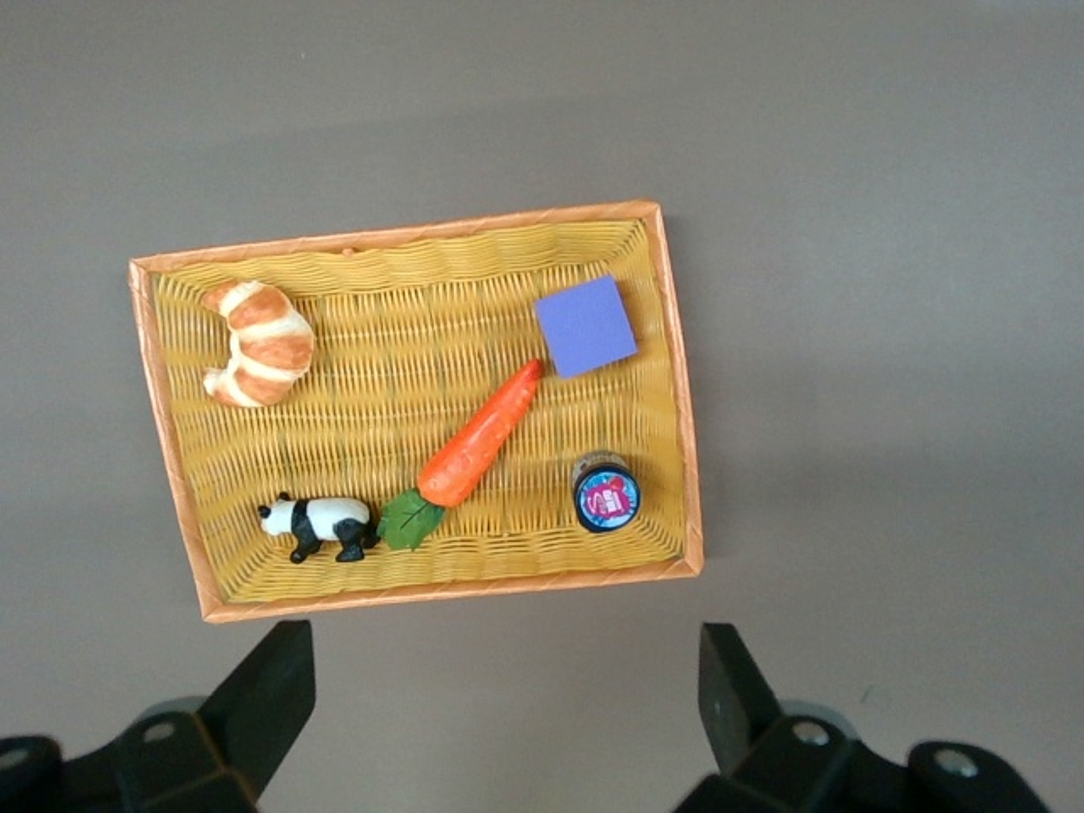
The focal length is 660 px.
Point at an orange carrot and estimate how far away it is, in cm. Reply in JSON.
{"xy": [458, 466], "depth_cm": 51.6}
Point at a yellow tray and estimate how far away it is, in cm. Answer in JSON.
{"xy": [419, 312], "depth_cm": 54.0}
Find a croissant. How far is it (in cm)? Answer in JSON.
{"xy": [268, 331], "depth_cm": 49.4}
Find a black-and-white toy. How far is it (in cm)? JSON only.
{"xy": [322, 520], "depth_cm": 52.8}
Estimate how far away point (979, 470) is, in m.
0.556
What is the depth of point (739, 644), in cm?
13.8
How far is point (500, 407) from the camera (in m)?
0.518
